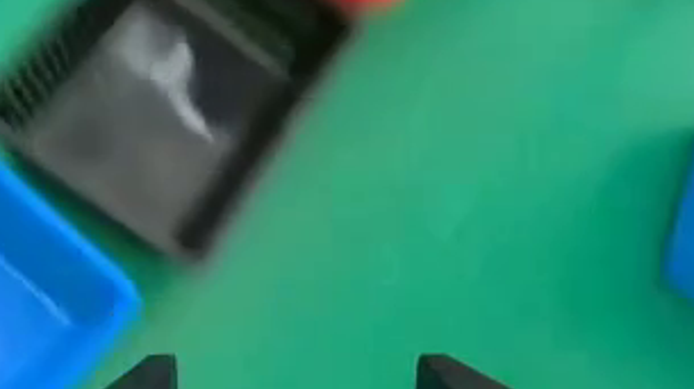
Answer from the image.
From the viewpoint of this photo, point (x=128, y=58) is 358 mm away.
The distance from the camera to point (x=595, y=353) is 443 mm.
Between point (x=415, y=108) and point (x=640, y=14), the one closer to the camera is point (x=415, y=108).
Point (x=599, y=153) is farther from the camera than point (x=94, y=23) by 158 mm.
Looking through the camera, point (x=387, y=203) is about 410 mm away.
In the real scene, point (x=640, y=14) and point (x=387, y=203) are separated by 255 mm, point to point.
